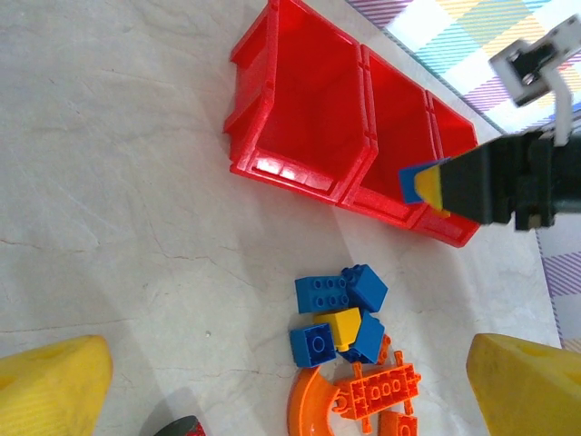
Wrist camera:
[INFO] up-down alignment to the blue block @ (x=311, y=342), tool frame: 6 inches down.
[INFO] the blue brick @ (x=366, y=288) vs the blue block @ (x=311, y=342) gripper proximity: The blue block.
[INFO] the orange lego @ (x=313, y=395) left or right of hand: Right.
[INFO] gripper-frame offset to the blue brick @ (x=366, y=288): 3 inches right / 6 inches down / 9 inches forward.
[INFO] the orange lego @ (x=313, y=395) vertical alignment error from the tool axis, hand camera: 8 inches down.
